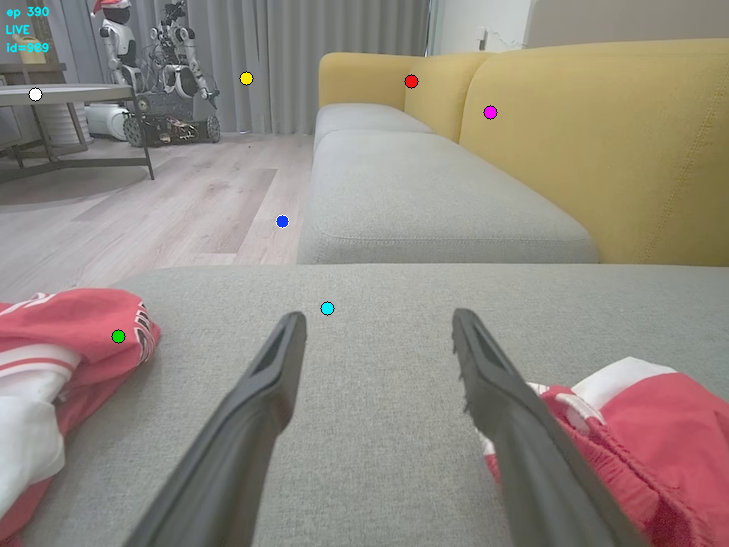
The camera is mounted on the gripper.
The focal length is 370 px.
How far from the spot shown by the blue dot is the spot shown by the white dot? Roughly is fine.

1.2 meters

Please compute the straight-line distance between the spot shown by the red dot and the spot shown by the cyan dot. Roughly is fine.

2.5 meters

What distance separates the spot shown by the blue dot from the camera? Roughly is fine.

1.6 meters

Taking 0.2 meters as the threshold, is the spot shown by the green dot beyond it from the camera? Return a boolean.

true

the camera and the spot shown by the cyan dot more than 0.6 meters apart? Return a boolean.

false

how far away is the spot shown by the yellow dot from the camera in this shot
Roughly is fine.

3.4 meters

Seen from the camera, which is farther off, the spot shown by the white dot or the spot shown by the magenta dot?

the spot shown by the white dot

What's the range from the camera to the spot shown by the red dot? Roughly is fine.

2.5 meters

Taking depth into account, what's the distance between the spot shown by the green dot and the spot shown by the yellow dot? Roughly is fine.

3.7 meters

